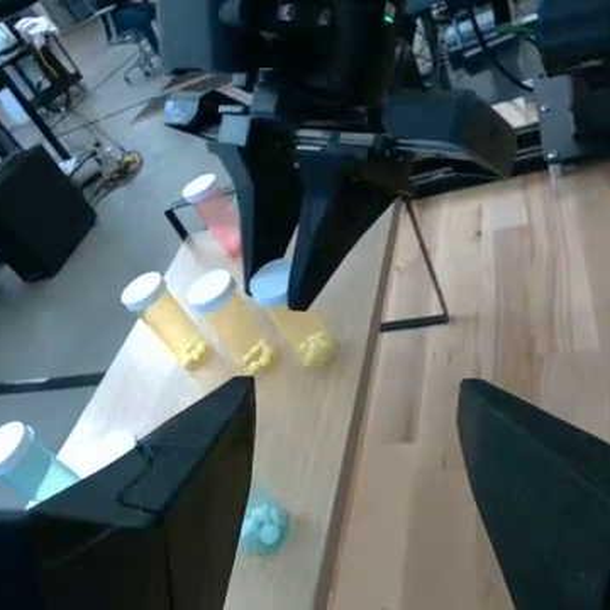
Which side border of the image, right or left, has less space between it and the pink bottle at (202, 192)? left
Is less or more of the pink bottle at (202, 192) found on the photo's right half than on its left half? less
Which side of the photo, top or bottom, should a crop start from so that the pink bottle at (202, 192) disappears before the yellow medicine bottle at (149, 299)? top
